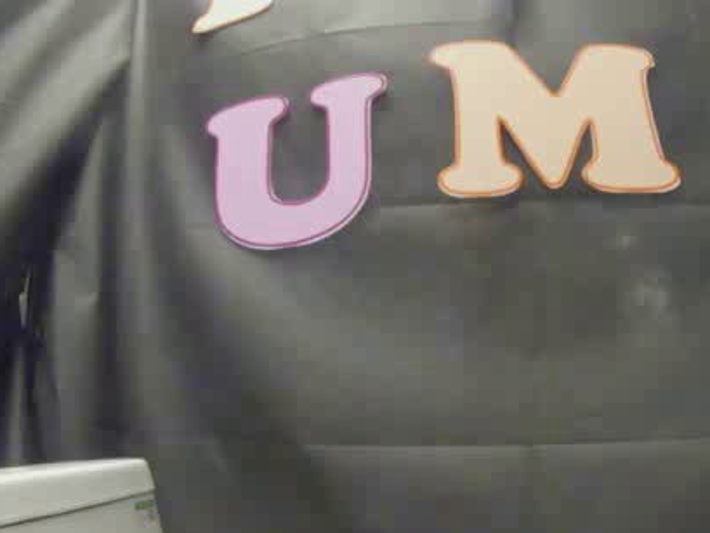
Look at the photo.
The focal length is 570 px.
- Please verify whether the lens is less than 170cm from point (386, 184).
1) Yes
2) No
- 1) Yes
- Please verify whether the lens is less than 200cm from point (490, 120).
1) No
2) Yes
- 2) Yes
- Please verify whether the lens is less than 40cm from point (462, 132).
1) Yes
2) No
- 2) No
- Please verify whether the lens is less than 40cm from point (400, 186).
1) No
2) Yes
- 1) No
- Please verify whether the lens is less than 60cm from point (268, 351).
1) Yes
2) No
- 2) No
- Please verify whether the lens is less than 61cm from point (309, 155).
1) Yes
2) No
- 2) No
